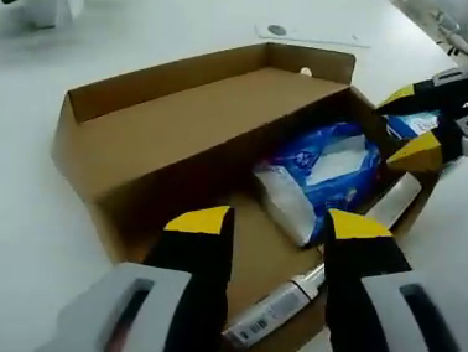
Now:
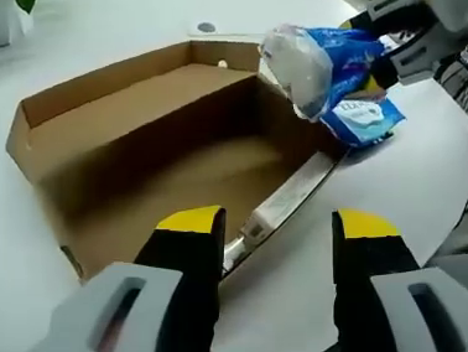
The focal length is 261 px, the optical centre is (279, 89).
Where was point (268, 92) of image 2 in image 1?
[362, 108]
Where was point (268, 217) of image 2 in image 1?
hidden
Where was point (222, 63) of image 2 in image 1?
[305, 71]
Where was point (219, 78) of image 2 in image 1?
[307, 88]
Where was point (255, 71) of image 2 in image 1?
[347, 83]
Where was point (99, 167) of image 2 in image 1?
[168, 184]
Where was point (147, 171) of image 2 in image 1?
[219, 187]
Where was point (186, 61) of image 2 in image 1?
[262, 64]
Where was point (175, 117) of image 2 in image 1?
[264, 130]
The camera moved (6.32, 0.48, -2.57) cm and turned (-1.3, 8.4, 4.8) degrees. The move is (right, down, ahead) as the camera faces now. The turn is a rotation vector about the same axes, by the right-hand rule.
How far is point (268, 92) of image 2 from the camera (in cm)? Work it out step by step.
In image 1: (362, 108)
Lens distortion: small
Without the rotation = (362, 108) rotated by (1.3, -8.4, -4.8) degrees = (322, 96)
Parallax in x = 322 - 268 = 54 px
Pixels from centre = 322 - 279 = 43 px
Depth = (focal length · move right - pixels from centre · move ahead) / parallax = (261 · 6.32 - 43 · (-2.57)) / 54 = (1649.52 - (-110.51)) / 54 = 1760.03 / 54 = 32.6 cm
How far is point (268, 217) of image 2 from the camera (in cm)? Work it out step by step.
In image 1: hidden, so can't triangulate
Depth ≈ 21.8 cm
